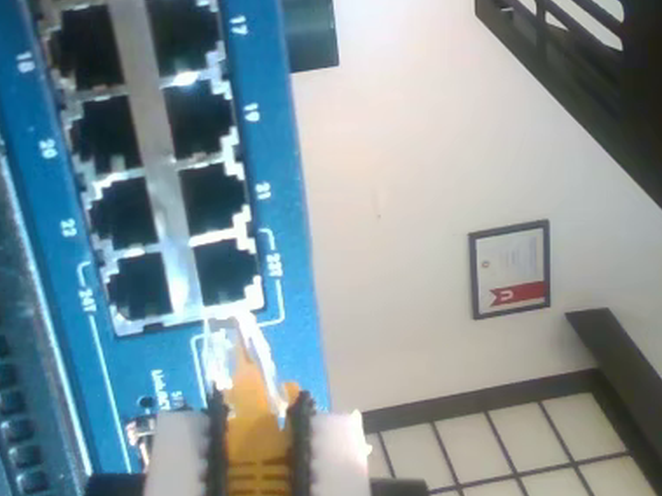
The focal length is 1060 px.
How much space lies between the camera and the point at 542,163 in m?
4.23

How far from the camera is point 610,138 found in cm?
45.3

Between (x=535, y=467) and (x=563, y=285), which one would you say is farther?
(x=563, y=285)

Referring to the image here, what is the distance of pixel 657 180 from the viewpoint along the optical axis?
0.41 metres

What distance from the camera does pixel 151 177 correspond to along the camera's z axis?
163 millimetres

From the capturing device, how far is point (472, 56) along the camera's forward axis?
3.86 m

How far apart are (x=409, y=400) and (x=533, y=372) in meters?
0.58

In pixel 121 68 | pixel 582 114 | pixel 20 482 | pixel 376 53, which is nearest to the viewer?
pixel 121 68

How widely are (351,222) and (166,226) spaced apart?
4.01 m

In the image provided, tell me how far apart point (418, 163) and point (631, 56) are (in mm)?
3682

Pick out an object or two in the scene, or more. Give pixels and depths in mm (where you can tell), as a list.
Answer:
- blue network switch (28,123): 154 mm
- yellow cable (257,460)

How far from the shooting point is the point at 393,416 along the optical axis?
14.779ft

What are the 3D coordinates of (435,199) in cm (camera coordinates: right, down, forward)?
(41.1, -18.9, 419.8)

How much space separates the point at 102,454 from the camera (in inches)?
7.38

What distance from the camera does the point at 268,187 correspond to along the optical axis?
168 millimetres

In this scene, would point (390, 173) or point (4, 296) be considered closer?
point (4, 296)

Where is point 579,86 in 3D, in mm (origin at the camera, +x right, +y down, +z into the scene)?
(110, -72, 478)

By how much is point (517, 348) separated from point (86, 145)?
4726 mm
